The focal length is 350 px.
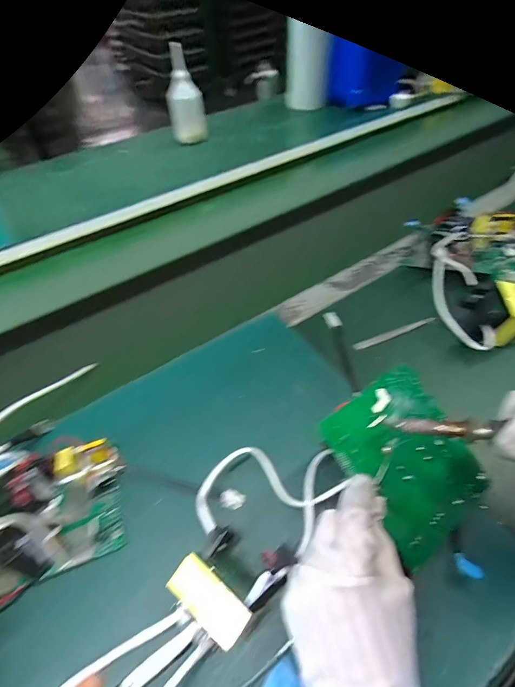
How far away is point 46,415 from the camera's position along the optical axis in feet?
2.649

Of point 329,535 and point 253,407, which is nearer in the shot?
point 329,535

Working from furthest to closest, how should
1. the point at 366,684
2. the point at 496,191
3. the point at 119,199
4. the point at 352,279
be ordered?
the point at 119,199, the point at 496,191, the point at 352,279, the point at 366,684

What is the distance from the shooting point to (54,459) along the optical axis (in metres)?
0.377

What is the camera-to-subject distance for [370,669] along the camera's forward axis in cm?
18.8

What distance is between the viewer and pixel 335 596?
20.2 centimetres

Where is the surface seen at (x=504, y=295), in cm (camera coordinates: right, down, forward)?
(32.1, -6.3, 45.9)

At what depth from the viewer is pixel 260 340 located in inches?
19.15

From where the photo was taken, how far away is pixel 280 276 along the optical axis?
1.035 meters

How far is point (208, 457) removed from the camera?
46.2 centimetres

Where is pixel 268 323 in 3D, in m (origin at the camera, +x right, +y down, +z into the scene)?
(0.016, -0.029, 0.504)

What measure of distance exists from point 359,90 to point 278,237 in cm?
74.3

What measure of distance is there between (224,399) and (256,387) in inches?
1.81

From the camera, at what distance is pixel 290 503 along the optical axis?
348mm

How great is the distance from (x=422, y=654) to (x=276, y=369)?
0.301 metres

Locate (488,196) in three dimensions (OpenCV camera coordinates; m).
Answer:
(0.444, -0.283, 0.678)

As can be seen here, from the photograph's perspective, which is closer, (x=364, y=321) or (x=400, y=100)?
(x=364, y=321)

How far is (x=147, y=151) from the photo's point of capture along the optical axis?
3.562 ft

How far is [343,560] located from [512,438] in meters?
0.141

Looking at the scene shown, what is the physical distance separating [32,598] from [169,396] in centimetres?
23.6

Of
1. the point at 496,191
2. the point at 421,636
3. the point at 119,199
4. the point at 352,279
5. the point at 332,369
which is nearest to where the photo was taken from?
the point at 421,636

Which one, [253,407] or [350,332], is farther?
[350,332]

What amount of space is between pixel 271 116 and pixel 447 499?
1.050 metres
